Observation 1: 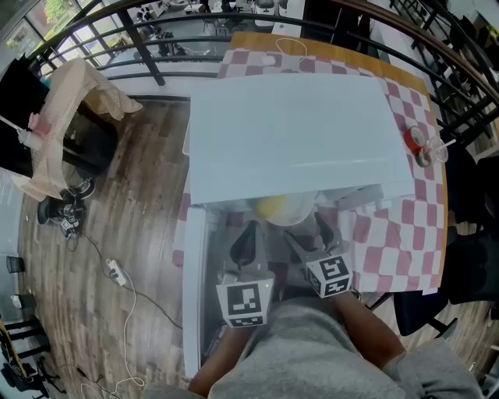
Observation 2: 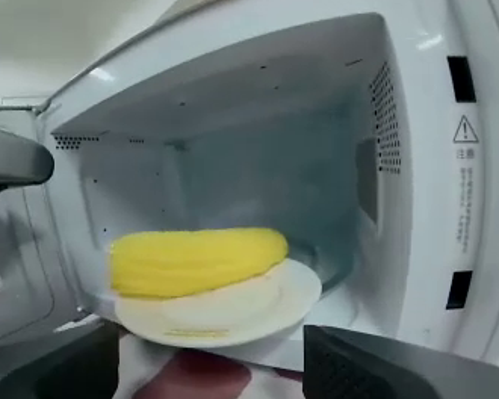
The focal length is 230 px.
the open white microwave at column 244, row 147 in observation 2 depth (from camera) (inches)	14
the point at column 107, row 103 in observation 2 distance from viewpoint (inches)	6
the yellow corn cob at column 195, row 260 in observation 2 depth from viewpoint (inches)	6
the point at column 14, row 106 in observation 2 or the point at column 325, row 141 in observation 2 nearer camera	point at column 14, row 106 in observation 2
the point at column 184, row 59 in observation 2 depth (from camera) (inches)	5
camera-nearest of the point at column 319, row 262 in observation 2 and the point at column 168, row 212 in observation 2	point at column 319, row 262 in observation 2
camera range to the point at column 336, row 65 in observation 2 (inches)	6
